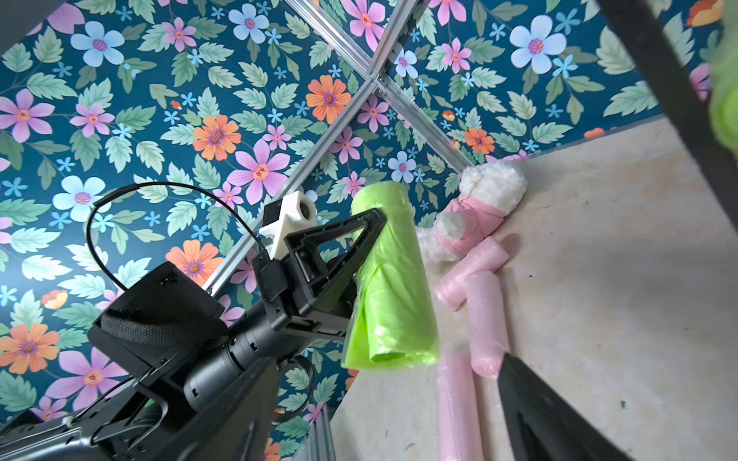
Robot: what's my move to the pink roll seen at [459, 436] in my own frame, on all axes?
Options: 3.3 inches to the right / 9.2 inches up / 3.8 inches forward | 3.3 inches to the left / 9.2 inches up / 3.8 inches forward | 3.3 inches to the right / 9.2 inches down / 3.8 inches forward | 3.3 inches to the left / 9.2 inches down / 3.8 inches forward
3.3 inches to the right / 9.2 inches down / 3.8 inches forward

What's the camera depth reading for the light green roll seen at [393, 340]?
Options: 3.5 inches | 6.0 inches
6.0 inches

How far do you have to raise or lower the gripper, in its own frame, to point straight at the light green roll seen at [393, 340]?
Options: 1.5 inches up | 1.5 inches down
1.5 inches down

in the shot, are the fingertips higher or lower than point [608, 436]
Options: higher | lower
higher

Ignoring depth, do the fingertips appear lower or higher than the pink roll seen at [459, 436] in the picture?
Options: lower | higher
higher

